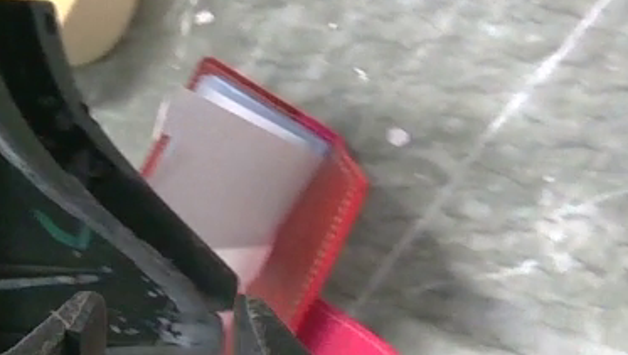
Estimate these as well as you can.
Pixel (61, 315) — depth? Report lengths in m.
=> 0.120
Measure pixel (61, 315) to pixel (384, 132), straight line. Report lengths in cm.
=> 18.5
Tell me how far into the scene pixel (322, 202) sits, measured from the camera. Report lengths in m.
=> 0.271
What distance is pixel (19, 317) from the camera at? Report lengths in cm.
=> 19.4
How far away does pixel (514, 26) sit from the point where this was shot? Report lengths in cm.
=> 26.8
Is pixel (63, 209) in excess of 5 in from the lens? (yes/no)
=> yes
